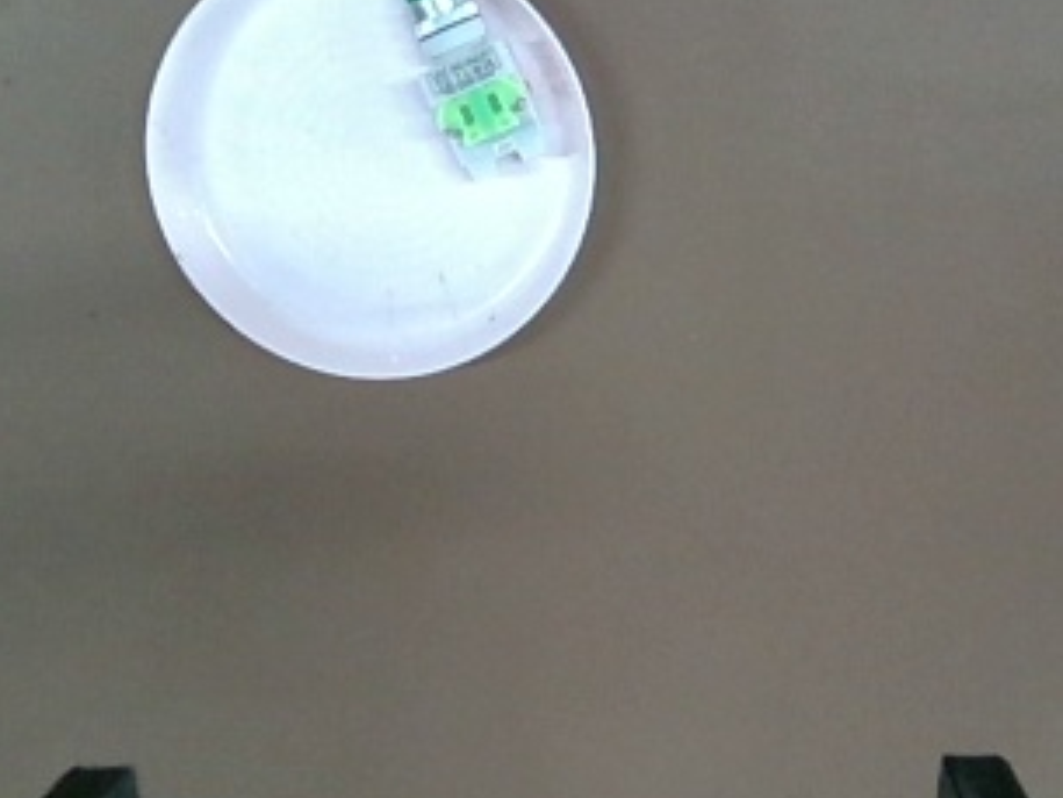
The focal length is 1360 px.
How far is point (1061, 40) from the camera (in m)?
0.556
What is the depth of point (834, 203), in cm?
57.3
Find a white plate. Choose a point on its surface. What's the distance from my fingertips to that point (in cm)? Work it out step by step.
Where the fingertips would meet: pixel (549, 790), depth ≈ 16.4 cm
White plate: pixel (318, 210), depth ≈ 57.2 cm
Forward = object depth - fingertip depth = 57.2 - 16.4 = 40.8 cm
Right of the fingertips ≈ -12.3 cm
Down from the fingertips ≈ -9.2 cm
Straight-line distance = √(forward² + right² + down²) = √(40.8² + (-12.3)² + (-9.2)²) = 43.6 cm
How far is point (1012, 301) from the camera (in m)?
0.580
